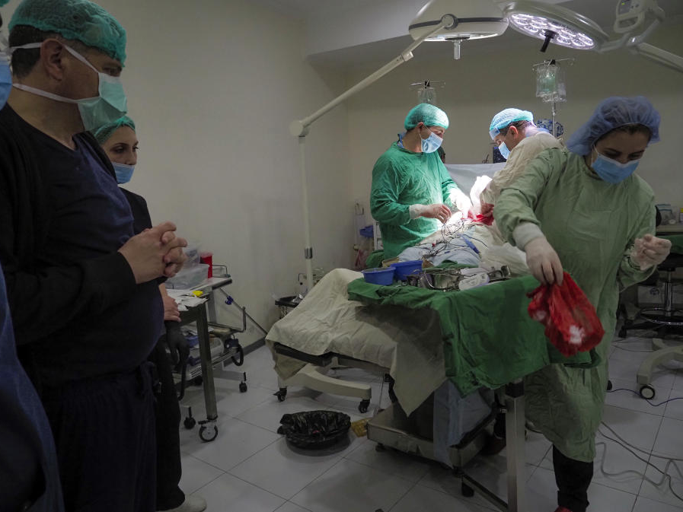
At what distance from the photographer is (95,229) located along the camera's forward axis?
37.8 inches

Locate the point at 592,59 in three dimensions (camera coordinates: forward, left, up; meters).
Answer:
(4.16, -2.13, 1.67)

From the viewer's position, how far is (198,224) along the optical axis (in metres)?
3.45

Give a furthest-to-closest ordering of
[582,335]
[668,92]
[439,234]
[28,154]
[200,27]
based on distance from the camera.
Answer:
[668,92] > [200,27] > [439,234] > [582,335] > [28,154]

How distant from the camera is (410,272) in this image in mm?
1858

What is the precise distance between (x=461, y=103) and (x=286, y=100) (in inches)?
67.1

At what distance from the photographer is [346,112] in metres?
5.28

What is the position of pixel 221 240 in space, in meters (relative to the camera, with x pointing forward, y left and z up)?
(3.65, 0.91, 0.11)

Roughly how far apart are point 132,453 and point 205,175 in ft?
8.87

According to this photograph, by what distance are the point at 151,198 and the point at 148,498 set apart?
2292mm

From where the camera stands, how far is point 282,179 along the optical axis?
13.9 feet

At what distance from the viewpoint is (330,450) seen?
247 centimetres

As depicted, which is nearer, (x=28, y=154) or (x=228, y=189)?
(x=28, y=154)

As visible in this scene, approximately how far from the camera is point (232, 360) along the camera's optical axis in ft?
11.5

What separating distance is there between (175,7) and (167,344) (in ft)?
7.56

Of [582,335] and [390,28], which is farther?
[390,28]

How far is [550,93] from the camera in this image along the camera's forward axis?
10.4 feet

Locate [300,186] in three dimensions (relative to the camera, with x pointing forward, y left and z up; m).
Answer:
(4.52, 0.38, 0.65)

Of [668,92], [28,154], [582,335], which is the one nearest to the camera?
[28,154]

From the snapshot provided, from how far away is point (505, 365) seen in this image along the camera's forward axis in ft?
5.17

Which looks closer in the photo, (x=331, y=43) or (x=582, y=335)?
(x=582, y=335)

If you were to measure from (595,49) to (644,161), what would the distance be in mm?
2881

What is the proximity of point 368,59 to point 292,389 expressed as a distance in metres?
3.29
